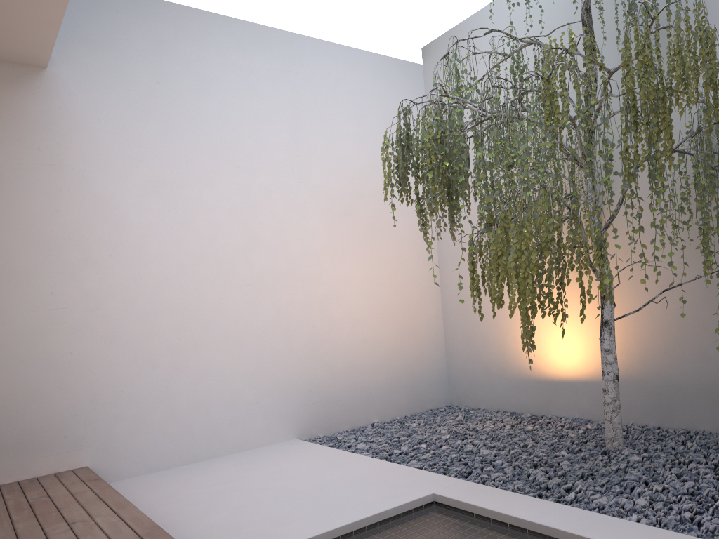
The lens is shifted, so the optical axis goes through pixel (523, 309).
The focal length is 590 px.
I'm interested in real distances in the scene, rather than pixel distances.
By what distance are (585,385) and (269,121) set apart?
317 centimetres

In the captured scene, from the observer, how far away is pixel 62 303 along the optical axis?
3612mm

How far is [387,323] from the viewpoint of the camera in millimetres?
5180

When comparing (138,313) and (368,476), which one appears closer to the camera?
(368,476)

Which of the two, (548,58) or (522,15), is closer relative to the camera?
(548,58)

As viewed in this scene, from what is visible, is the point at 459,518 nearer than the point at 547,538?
No

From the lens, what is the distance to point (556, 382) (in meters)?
4.59

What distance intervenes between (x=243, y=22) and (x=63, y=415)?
3.00 metres

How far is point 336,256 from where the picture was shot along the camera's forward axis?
192 inches

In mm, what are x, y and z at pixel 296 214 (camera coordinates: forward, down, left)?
(4652, -749, 1819)

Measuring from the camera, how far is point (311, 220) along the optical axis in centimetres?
473

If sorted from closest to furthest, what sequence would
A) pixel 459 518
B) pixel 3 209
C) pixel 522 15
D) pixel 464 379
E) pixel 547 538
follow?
pixel 547 538, pixel 459 518, pixel 3 209, pixel 522 15, pixel 464 379

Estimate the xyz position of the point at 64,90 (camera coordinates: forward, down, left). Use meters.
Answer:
(3.66, -1.36, 2.89)

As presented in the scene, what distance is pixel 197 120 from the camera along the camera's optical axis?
4182 millimetres

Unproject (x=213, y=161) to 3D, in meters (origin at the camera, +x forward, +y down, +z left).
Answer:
(4.24, -1.07, 2.27)

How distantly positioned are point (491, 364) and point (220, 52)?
318cm

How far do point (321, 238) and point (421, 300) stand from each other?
1075mm

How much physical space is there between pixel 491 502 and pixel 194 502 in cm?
167

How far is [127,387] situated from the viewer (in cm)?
383

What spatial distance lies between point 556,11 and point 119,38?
2950mm

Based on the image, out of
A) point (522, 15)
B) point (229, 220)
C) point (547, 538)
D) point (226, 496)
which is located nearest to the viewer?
point (547, 538)

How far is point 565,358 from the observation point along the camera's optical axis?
450 centimetres

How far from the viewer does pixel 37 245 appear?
3.54m
